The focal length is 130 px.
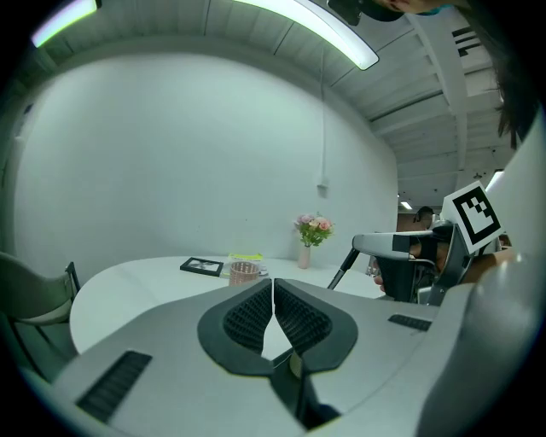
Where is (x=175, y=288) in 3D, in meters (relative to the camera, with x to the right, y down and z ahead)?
(-0.302, 0.215, 0.312)

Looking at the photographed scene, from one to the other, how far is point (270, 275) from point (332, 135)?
128.2 centimetres

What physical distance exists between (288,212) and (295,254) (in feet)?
1.028

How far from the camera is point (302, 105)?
0.886 meters

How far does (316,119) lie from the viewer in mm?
953

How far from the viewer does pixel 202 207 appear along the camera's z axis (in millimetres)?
646

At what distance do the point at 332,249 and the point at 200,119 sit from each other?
1368 mm

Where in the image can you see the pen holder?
[243, 271]

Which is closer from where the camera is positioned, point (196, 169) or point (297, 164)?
point (196, 169)

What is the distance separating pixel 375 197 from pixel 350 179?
0.627m

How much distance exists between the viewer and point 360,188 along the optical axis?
4.036 ft

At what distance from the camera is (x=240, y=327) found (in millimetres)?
64

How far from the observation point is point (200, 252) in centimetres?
64.7

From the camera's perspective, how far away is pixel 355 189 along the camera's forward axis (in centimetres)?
118.6

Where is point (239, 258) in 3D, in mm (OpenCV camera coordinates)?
(-188, 220, 680)

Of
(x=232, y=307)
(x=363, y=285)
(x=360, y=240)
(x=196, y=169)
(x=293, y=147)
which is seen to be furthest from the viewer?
(x=293, y=147)

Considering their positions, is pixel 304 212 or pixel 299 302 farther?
pixel 304 212

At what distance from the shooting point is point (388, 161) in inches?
65.30
